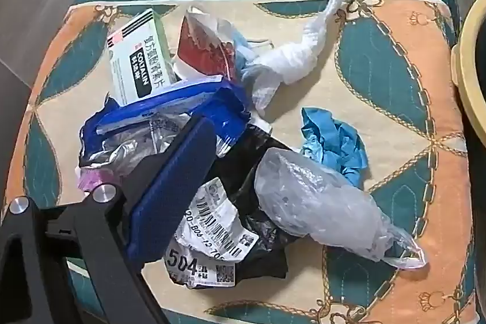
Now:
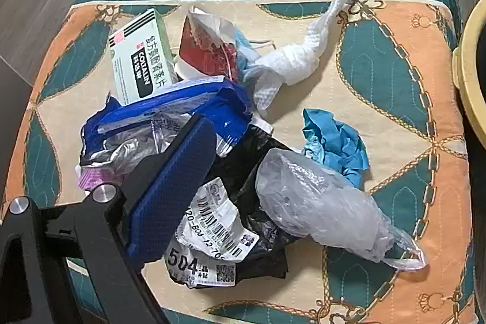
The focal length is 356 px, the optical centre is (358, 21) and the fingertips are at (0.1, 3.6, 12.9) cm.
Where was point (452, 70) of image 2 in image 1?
[451, 68]
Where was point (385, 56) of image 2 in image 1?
[383, 54]
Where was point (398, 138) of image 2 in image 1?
[397, 136]
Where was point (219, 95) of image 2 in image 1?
[217, 95]
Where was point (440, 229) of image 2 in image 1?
[440, 228]
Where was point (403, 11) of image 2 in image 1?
[401, 8]
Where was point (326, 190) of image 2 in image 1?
[325, 189]
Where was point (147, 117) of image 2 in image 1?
[146, 118]
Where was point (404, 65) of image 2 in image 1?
[403, 63]
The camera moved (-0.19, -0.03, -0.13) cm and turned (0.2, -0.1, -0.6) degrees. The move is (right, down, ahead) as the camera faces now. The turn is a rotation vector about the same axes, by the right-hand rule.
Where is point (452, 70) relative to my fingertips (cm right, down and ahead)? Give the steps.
Match in image 1: (451, 68)
Lens distortion: small
Corrected for the turn = (451, 68) rotated by (-0.2, 0.1, 0.6) degrees = (451, 70)
Shift in x = 451 - 452 = -1 px, too small to triangulate
Depth: about 31.2 cm
Right of the camera: about 8.5 cm
Down from the camera: about 4.4 cm
Offset = (right, down, depth) - fingertips = (8.5, 4.4, 31.2) - (0.1, 3.6, 12.9) = (8.4, 0.8, 18.3) cm
If I closed now, would that point be between the fingertips? no
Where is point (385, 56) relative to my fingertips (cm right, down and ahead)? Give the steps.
Match in image 1: (383, 54)
Lens distortion: small
Corrected for the turn = (383, 54) rotated by (-0.2, 0.1, 0.6) degrees = (383, 56)
Shift in x = 383 - 385 = -2 px, too small to triangulate
Depth: about 34.0 cm
Right of the camera = (x - centre x) * depth / focal length = (385 - 358) * 34.0 / 356 = 2.6 cm
Down from the camera = (y - centre y) * depth / focal length = (56 - 21) * 34.0 / 356 = 3.3 cm
Offset = (right, down, depth) - fingertips = (2.6, 3.3, 34.0) - (0.1, 3.6, 12.9) = (2.5, -0.3, 21.1) cm
If I closed now, would that point be between the fingertips? no
